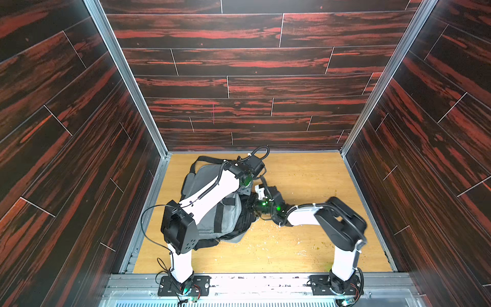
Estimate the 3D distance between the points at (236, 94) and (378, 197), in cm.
87.7
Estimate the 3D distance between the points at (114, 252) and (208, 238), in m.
0.406
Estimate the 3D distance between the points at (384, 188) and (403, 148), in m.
0.211
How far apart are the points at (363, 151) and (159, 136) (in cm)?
120.1
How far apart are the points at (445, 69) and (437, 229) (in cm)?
53.9
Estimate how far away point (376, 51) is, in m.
0.800
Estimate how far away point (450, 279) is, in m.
0.618
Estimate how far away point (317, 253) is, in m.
0.833
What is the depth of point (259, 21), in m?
0.701
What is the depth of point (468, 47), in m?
0.558
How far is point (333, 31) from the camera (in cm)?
73.3
